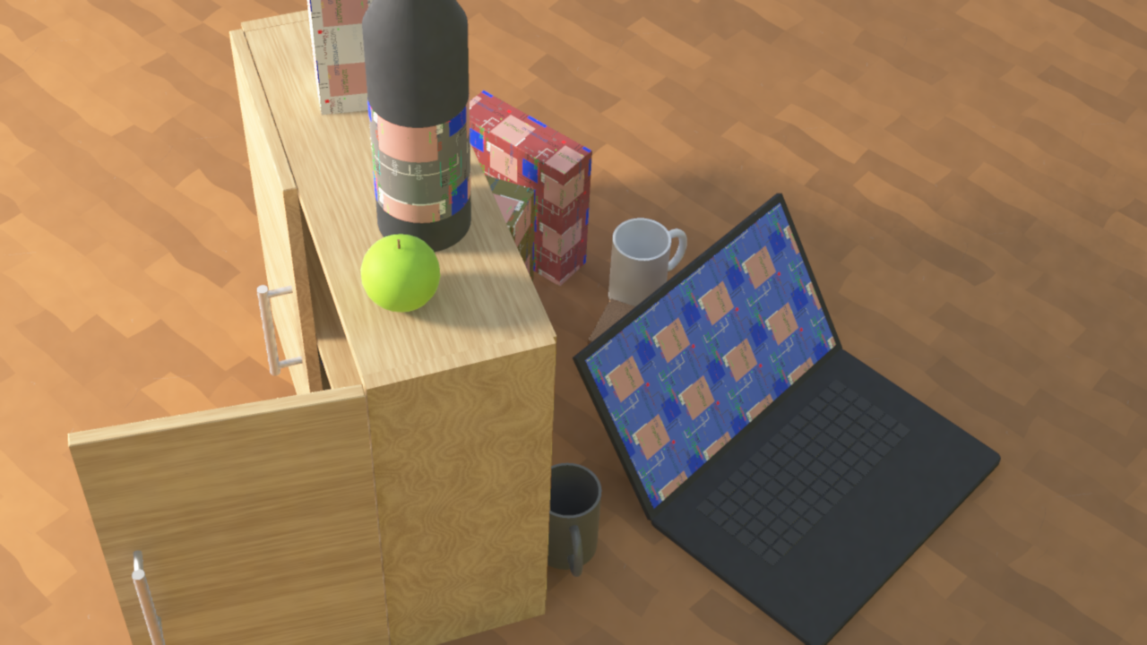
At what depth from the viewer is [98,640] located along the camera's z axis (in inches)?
70.19

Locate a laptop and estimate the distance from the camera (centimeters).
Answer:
[773,433], 198.0 centimeters

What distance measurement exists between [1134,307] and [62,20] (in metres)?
1.550

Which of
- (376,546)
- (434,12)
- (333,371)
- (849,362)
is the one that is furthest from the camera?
(849,362)

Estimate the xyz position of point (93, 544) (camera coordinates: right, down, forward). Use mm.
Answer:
(-531, 246, 1862)

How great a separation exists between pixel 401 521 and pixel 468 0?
1127 millimetres

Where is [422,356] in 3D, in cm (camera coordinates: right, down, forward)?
(-13.2, 2.9, 146.6)

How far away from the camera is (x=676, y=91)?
7.839 ft

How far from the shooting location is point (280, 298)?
190.5 centimetres

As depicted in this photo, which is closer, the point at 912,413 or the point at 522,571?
the point at 522,571

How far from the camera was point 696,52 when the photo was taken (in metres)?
2.448

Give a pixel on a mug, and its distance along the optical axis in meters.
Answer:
(573, 530), 1.790 meters

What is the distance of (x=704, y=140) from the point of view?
2.325m

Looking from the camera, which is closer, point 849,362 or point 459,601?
point 459,601

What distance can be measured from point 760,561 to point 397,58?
2.525ft

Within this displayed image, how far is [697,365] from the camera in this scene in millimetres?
1921

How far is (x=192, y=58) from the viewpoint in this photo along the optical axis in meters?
2.401

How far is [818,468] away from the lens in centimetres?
194.6

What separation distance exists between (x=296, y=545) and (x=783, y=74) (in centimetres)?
116.3
